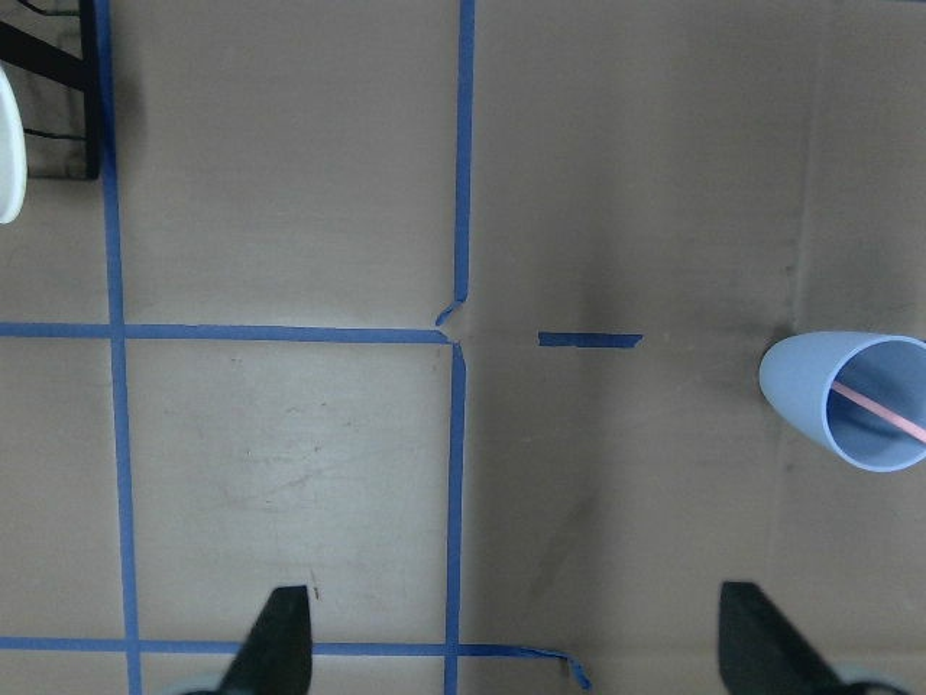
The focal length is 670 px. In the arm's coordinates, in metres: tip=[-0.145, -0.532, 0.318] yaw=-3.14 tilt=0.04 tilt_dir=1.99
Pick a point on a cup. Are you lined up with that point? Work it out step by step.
Cup: pixel (883, 368)
Where the gripper would land: (477, 368)
Offset right in the image: about 0.257 m
Offset up in the image: about 0.006 m
Image right, in the arm's axes = (cos(yaw), sin(yaw)) = (cos(-3.14), sin(-3.14)) = (-1.000, -0.002)
Image up, in the arm's axes = (-sin(yaw), cos(yaw)) = (0.002, -1.000)
Move = offset right * image right + offset up * image up = 0.257 * (-1.000, -0.002) + 0.006 * (0.002, -1.000) = (-0.257, -0.007) m
New position = tip + move = (-0.145, -0.532) + (-0.257, -0.007) = (-0.402, -0.539) m
Distance to move = sqrt((-0.257)^2 + (-0.007)^2) = 0.257 m
Lined up (within 0.02 m)? 0.257 >= 0.02, so no
